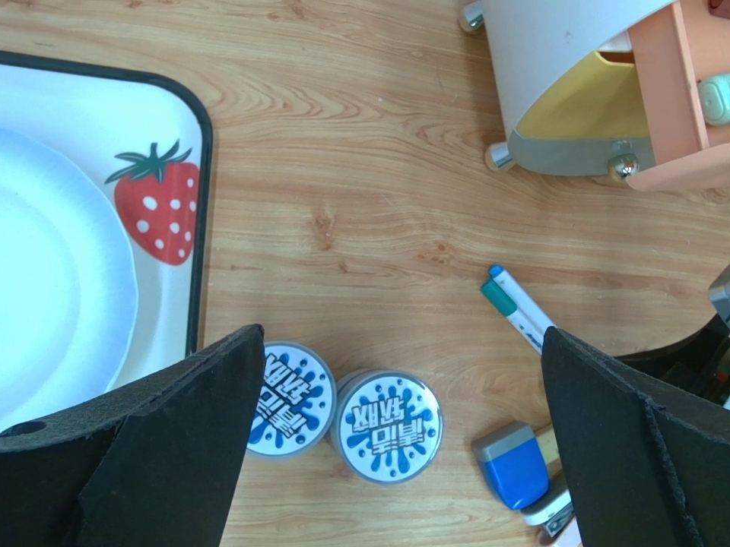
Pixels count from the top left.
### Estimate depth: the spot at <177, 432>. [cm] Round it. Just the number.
9

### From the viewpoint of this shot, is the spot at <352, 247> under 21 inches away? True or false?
true

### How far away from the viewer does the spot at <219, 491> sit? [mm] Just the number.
116

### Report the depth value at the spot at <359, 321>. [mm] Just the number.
359

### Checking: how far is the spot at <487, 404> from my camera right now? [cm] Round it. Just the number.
37

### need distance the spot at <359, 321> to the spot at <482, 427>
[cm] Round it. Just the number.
12

